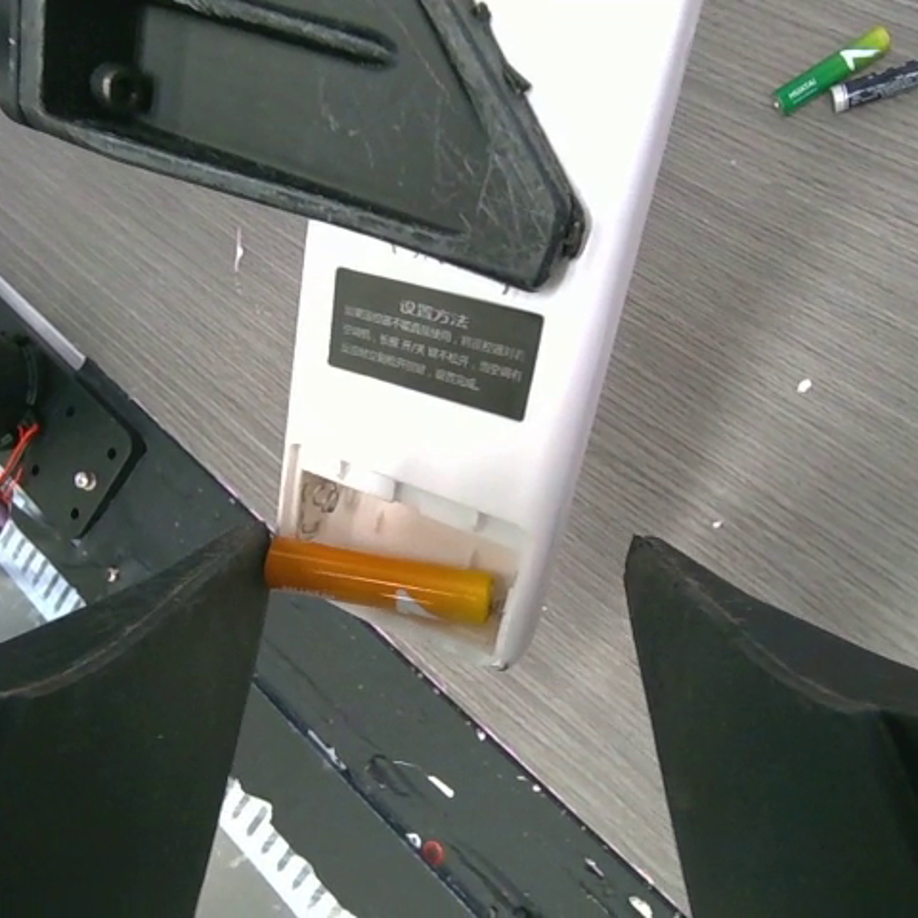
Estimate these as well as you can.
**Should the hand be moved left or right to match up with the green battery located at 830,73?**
right

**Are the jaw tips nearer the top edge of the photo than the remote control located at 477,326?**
no

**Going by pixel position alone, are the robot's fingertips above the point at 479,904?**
yes

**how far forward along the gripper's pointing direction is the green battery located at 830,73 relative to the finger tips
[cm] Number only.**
20.9

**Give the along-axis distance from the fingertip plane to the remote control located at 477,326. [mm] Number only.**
6

